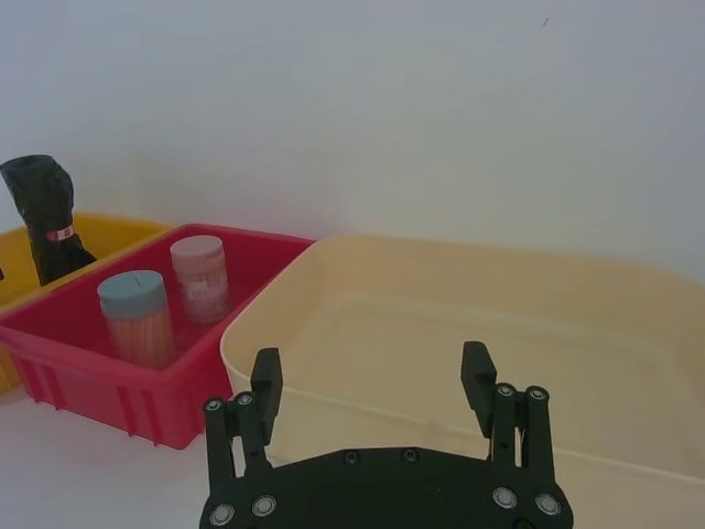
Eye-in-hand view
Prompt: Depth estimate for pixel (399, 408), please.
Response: ~34.0 centimetres

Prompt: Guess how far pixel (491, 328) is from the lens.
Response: ~43.4 centimetres

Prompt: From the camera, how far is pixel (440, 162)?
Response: ~41.8 centimetres

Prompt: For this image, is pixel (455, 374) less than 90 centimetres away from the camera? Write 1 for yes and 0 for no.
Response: 1

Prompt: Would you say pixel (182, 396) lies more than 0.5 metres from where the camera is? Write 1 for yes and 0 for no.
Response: 0

